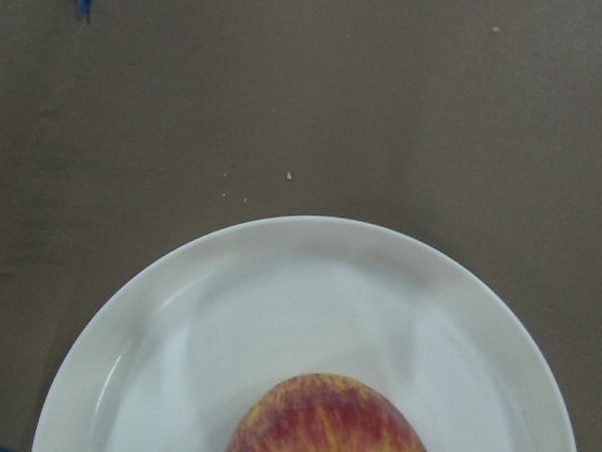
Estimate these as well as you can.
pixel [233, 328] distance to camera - 18.2 cm
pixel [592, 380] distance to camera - 19.0 cm
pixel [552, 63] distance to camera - 19.8 cm
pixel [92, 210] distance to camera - 18.9 cm
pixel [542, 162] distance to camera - 19.5 cm
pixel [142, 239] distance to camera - 18.9 cm
